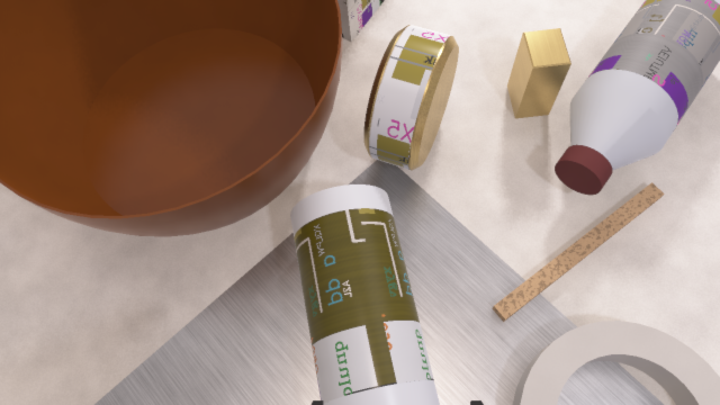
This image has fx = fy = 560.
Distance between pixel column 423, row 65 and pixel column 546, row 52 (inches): 3 in
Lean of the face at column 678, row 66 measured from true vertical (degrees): 68 deg
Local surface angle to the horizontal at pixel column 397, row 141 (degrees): 69 deg
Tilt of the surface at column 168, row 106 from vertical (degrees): 90 deg
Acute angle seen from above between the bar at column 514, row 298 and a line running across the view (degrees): 36 deg
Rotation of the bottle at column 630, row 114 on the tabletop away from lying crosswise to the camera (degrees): 52 deg
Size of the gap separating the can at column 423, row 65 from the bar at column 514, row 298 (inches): 4 in
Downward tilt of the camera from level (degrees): 66 deg
